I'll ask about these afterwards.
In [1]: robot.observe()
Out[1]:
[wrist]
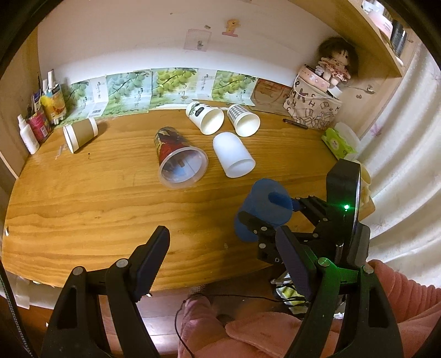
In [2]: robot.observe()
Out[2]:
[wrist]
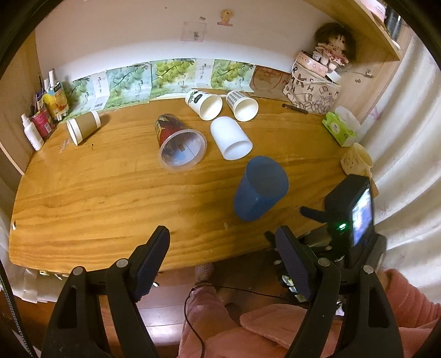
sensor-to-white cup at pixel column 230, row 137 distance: 12.7 inches
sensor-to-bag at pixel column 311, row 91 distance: 19.1 inches
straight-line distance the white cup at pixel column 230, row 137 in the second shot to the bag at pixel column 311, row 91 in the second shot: 16.9 inches
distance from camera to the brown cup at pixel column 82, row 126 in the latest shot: 11.4 inches
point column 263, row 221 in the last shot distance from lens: 11.7 inches
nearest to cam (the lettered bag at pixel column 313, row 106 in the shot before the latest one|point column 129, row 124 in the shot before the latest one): point column 129, row 124 in the shot before the latest one
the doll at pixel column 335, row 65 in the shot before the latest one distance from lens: 15.6 inches
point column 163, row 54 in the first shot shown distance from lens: 14.8 inches
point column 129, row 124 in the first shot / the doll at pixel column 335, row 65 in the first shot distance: 28.4 inches
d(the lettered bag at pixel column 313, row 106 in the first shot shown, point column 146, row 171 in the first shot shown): 22.9 inches
